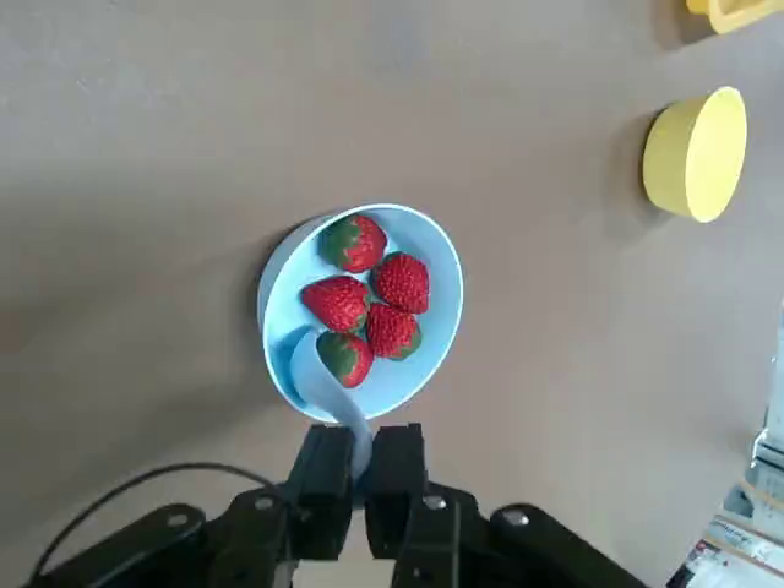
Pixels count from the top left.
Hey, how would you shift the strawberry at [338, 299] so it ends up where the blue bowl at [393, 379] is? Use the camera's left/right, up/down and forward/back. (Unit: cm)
2.9 right, 4.7 down and 2.8 forward
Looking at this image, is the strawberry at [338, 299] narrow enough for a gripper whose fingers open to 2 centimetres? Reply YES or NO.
NO.
